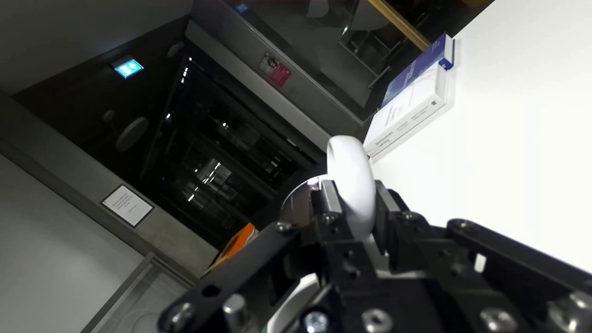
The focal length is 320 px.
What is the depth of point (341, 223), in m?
0.119
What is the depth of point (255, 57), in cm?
442.3
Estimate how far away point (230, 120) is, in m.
5.581
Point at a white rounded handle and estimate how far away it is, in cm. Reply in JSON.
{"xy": [350, 171], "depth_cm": 15.6}
